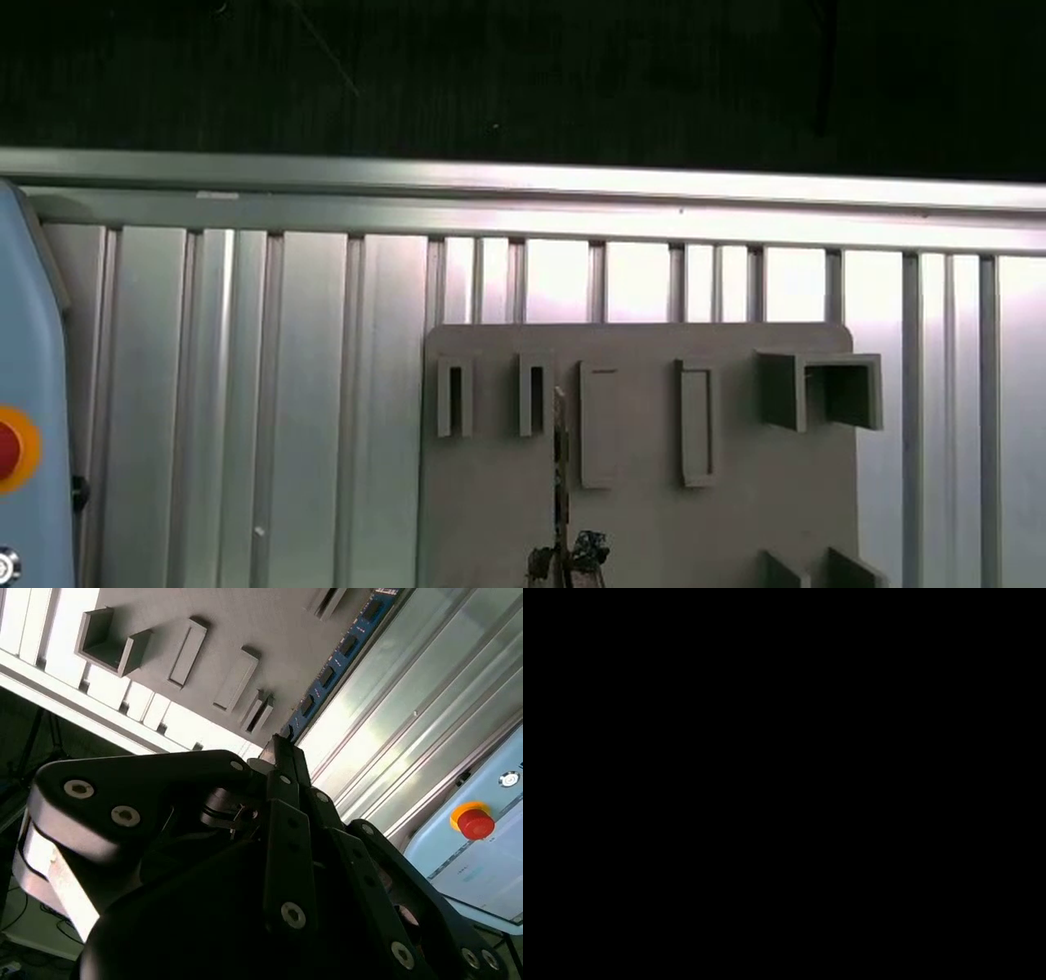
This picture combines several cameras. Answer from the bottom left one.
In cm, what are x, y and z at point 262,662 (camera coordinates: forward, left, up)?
(27.6, -0.1, 10.2)

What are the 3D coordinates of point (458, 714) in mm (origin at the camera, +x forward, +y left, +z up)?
(300, -186, 63)

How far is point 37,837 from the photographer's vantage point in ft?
0.242

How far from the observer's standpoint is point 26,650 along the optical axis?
0.937 ft

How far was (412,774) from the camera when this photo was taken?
13.15 inches

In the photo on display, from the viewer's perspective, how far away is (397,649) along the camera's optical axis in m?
0.271

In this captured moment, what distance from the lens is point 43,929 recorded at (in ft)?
5.687

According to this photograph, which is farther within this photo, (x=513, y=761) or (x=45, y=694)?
(x=45, y=694)

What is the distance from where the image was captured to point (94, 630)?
0.802 ft

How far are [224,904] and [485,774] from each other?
1.028ft

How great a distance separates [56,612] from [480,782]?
404 millimetres

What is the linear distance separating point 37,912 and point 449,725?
6.705 feet

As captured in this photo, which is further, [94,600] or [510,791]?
[510,791]

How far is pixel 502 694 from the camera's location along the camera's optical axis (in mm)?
288

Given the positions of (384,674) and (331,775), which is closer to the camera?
(384,674)

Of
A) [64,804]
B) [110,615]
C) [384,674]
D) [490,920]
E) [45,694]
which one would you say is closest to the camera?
[64,804]

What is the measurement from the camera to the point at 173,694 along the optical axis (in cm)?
29.5

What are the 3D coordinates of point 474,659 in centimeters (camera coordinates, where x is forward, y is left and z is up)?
(27.3, -18.4, 10.5)

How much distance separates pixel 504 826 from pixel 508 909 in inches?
5.85

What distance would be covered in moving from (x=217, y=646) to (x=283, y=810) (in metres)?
0.216

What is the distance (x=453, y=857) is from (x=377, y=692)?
20.4cm

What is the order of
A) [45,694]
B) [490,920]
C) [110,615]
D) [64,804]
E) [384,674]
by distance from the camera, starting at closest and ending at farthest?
1. [64,804]
2. [110,615]
3. [384,674]
4. [45,694]
5. [490,920]

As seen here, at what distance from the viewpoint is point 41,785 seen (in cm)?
6.9
